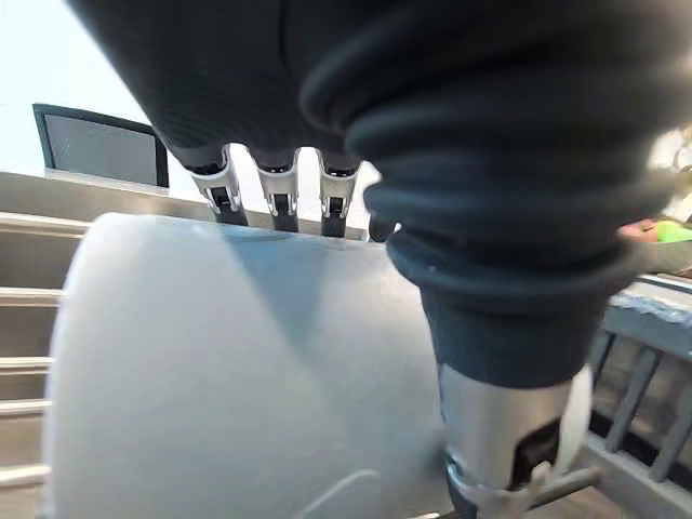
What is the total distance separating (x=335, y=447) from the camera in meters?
0.078

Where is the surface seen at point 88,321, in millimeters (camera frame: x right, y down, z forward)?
(-58, 11, 71)

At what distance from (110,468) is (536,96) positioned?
0.099 metres

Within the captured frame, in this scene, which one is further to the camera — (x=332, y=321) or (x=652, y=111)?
(x=332, y=321)

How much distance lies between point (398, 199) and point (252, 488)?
0.232 feet

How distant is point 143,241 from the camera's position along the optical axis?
82 millimetres

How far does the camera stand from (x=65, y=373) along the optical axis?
67 mm

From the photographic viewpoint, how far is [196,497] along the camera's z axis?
70 millimetres

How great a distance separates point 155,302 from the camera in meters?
0.075

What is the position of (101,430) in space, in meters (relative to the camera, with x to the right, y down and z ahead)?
(-0.052, 0.033, 0.066)

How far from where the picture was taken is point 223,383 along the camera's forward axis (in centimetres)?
7.3

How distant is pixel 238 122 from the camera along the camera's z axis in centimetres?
7.5

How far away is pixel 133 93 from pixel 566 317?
98mm

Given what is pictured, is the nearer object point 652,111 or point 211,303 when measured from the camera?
point 652,111

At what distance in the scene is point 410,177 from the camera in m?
0.056

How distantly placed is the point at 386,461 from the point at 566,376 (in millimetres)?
46

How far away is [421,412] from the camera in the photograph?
3.33 inches

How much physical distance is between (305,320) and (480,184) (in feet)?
0.167

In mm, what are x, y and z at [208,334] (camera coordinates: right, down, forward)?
(-33, 15, 74)

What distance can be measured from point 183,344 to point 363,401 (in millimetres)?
44
